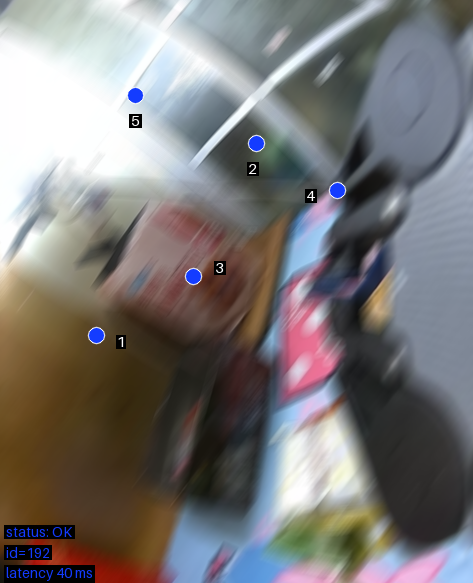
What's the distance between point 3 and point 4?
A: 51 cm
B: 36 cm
B

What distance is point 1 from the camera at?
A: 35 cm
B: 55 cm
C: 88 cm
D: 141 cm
A

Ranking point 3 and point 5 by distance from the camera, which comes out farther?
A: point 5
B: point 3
A

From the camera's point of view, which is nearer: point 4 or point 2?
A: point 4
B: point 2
A

